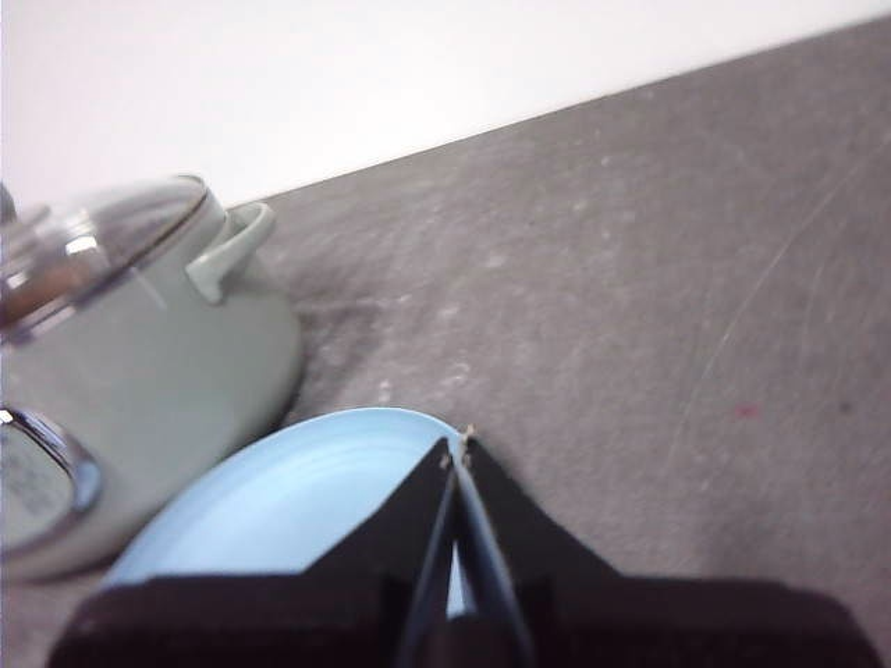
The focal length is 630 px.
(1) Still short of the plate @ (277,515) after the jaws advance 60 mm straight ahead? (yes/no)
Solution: yes
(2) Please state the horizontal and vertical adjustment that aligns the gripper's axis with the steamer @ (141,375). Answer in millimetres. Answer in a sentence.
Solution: Move the gripper 155 mm to the left and 60 mm down.
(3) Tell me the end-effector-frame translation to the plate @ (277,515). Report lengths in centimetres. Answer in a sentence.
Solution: Go 9.2 cm to the left, 13.5 cm down and 15.5 cm forward.
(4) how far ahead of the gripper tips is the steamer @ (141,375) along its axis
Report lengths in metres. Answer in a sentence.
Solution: Along the gripper's pointing direction, the steamer @ (141,375) lies ahead of the fingertips by 0.168 m.
